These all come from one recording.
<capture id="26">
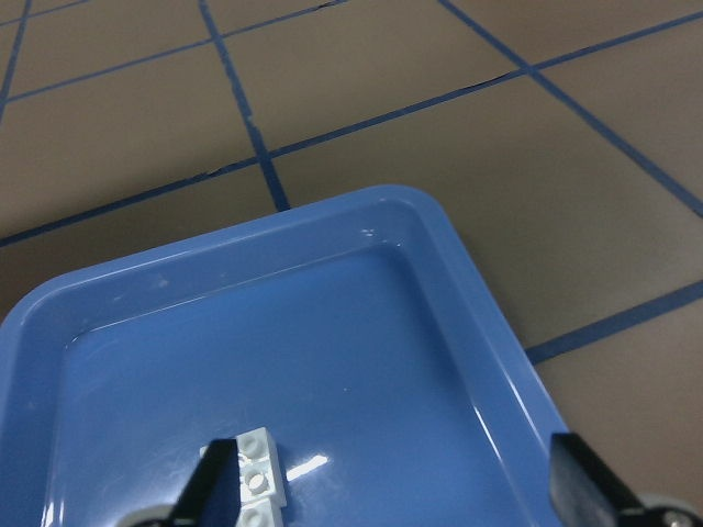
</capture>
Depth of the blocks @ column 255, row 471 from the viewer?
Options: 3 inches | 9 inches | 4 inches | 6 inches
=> 9 inches
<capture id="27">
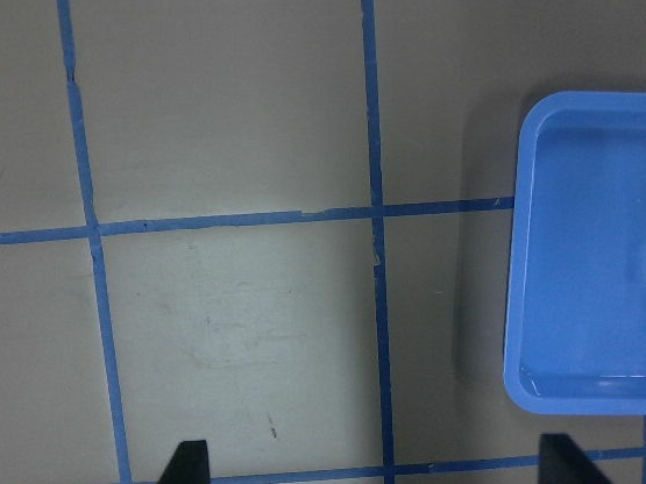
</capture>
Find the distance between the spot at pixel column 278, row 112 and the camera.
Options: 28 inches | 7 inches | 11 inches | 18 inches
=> 18 inches
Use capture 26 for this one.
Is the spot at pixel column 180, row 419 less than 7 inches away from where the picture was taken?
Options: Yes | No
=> No
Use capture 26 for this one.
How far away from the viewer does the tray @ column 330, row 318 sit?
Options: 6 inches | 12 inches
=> 12 inches
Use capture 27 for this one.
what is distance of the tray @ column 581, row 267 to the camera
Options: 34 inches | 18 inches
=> 18 inches
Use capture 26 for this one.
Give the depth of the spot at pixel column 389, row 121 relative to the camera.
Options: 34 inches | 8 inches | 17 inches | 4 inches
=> 17 inches
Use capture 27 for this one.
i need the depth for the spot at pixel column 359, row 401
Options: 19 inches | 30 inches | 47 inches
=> 19 inches
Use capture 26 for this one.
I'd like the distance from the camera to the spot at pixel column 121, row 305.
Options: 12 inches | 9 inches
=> 12 inches
